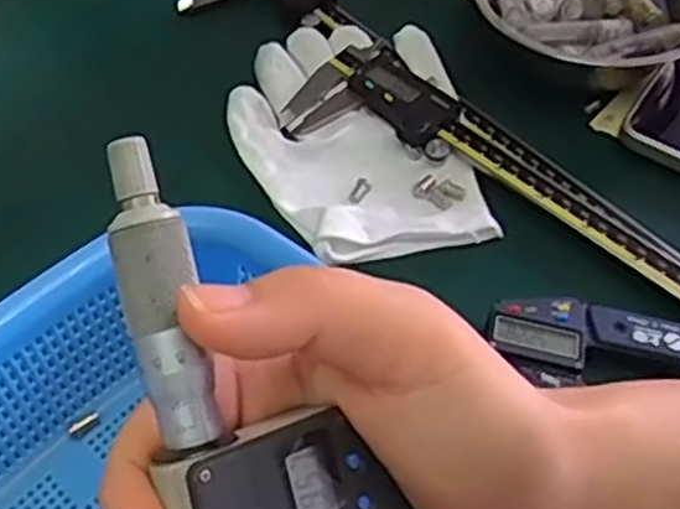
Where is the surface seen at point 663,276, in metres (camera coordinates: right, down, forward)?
(0.141, 0.009, 0.382)

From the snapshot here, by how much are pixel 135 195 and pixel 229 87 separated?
0.287m

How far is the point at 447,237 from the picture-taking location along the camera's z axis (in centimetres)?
39.7

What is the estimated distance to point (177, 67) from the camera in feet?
1.566

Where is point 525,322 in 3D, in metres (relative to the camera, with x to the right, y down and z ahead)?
(0.077, 0.028, 0.361)

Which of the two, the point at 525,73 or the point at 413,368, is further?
the point at 525,73

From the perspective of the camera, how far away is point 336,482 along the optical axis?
19.1 cm

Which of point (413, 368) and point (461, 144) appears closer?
point (413, 368)

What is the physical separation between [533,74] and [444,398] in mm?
320

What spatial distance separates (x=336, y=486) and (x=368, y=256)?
0.691ft

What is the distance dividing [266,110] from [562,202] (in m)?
0.160

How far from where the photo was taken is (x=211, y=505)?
6.64 inches

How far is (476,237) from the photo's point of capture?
398 millimetres

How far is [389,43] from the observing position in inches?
18.76

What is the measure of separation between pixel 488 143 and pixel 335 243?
100 mm

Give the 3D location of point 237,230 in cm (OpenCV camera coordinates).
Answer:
(-4.0, -0.9, 31.5)

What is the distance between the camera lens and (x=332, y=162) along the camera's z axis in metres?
0.426

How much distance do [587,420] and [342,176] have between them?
0.797ft

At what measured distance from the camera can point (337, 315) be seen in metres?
0.172

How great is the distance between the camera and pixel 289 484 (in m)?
0.182
